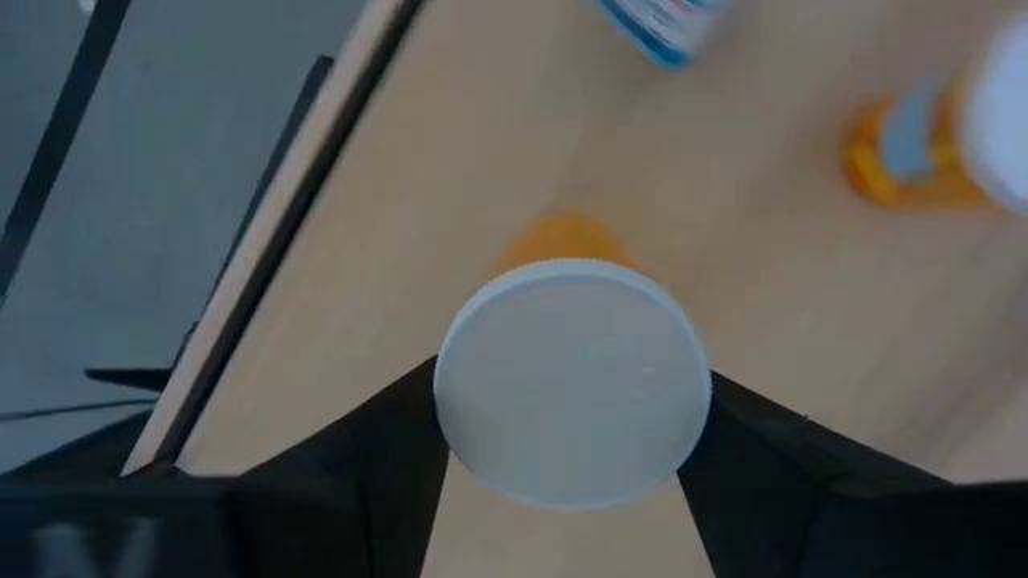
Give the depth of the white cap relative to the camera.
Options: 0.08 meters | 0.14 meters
0.08 meters
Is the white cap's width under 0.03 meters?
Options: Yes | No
No
